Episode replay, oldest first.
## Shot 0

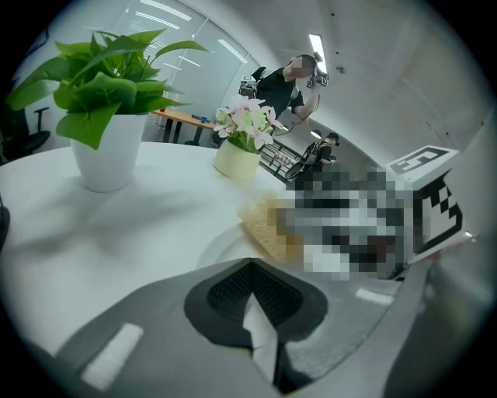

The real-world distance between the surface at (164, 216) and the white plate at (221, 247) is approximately 8 cm.
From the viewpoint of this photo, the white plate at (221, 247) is 13 cm away.
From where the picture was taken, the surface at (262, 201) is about 15 cm away.
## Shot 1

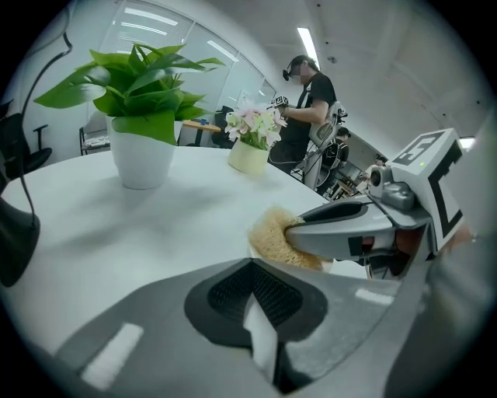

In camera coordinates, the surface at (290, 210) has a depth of 25 cm.
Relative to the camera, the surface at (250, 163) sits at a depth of 31 cm.
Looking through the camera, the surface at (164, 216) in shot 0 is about 12 cm away.
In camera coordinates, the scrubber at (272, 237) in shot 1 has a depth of 12 cm.
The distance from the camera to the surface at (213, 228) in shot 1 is 14 cm.
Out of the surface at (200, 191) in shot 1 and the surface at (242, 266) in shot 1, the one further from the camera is the surface at (200, 191) in shot 1.
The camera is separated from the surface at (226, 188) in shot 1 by 22 cm.
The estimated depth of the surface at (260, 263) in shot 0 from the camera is 10 cm.
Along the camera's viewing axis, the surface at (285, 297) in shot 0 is 6 cm out.
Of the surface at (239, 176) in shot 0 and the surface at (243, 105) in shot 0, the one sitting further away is the surface at (239, 176) in shot 0.
